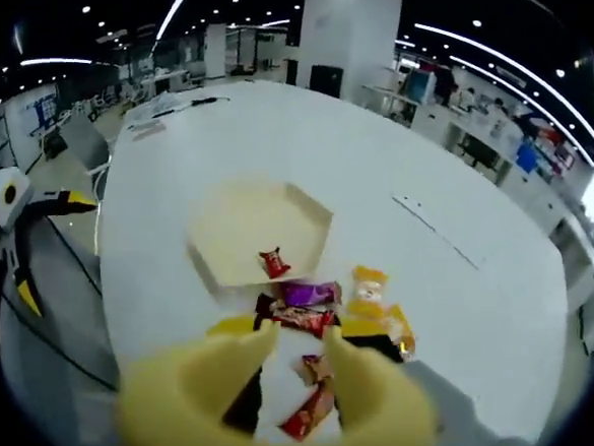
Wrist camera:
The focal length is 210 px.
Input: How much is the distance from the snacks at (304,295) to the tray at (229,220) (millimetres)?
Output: 174 millimetres
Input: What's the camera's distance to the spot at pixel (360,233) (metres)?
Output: 0.348 metres
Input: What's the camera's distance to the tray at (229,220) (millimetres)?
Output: 335 millimetres
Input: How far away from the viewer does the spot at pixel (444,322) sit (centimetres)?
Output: 23.1 centimetres
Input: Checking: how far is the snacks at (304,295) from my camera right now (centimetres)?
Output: 24.0 centimetres
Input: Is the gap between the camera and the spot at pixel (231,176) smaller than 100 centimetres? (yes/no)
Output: Yes
